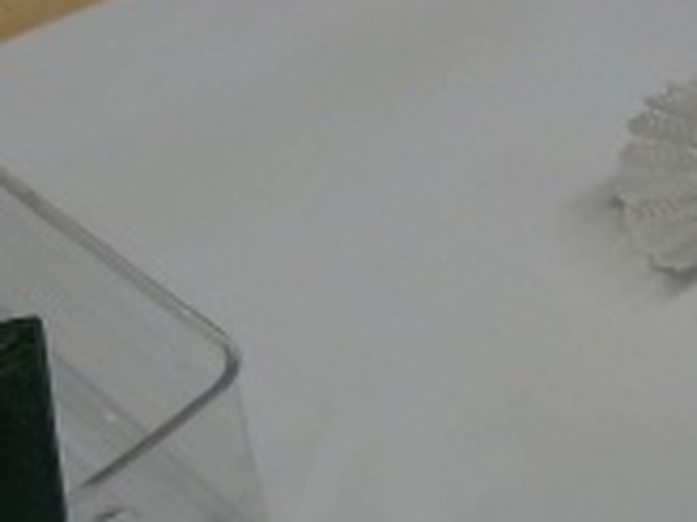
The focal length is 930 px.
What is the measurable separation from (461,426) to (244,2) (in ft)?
0.949

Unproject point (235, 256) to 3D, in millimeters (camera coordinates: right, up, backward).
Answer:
(-39, 1, -332)

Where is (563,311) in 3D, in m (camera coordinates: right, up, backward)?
(0.071, -0.017, -0.301)

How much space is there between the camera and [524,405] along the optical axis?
27.2 cm

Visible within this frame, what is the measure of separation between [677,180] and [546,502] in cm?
12.6

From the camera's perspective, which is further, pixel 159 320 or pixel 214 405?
pixel 159 320

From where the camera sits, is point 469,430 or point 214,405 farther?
point 469,430

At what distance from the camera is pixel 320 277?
0.321 m

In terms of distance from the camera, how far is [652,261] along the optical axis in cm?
31.5

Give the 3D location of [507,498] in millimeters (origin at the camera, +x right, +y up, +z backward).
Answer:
(44, -66, -247)

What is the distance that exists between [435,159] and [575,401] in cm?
13.2

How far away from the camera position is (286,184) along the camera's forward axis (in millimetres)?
362

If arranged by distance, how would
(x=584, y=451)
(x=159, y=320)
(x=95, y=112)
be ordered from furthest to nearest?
(x=95, y=112) > (x=584, y=451) > (x=159, y=320)

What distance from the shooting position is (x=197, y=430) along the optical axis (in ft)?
0.591

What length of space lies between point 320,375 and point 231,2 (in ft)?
0.851

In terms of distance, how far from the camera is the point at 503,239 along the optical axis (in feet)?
1.083

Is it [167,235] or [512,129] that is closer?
[167,235]

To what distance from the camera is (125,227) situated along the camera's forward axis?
348mm

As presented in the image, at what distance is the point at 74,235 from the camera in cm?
22.0

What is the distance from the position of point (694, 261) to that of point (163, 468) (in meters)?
0.205

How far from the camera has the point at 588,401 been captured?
272mm

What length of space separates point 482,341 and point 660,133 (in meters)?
0.095

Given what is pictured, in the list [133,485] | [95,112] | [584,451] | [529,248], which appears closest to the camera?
[133,485]
